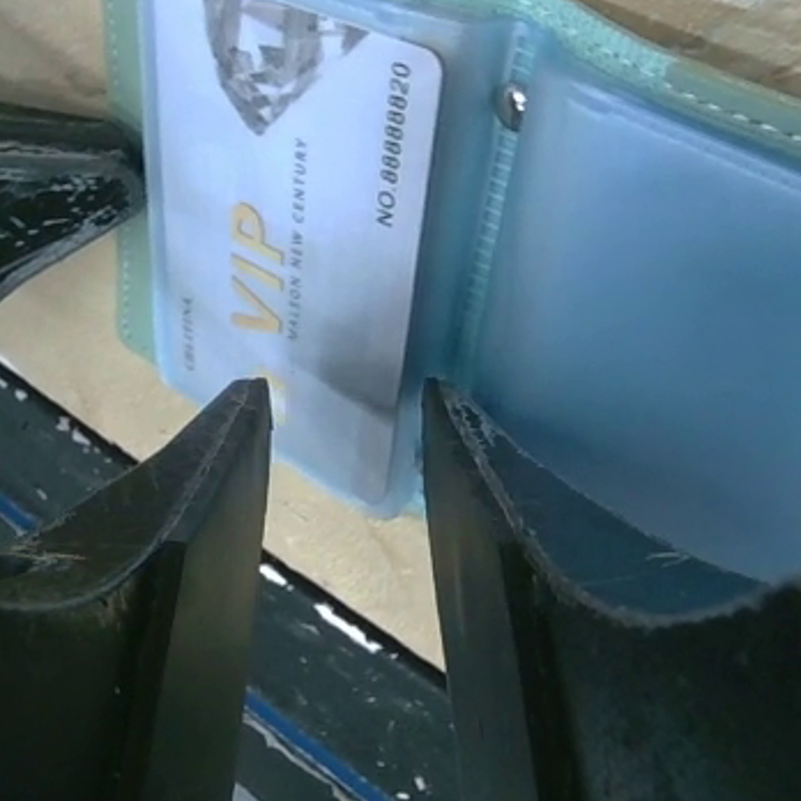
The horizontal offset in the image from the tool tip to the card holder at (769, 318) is 0.050 m to the right.
